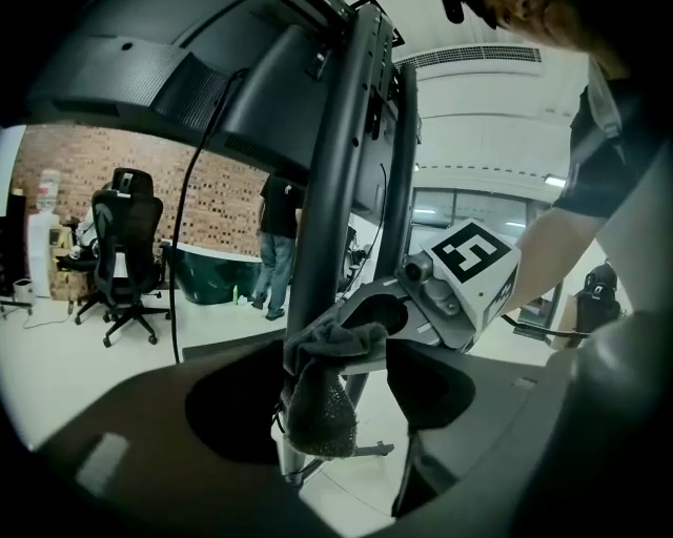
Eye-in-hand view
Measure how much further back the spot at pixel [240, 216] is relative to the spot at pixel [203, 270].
0.70 meters

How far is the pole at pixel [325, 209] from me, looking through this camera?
0.16 meters

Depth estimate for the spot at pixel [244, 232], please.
2.23 meters

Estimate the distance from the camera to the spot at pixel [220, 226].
1.95 meters

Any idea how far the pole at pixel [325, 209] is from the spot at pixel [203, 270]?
1.90 meters

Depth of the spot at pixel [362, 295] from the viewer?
0.17 meters

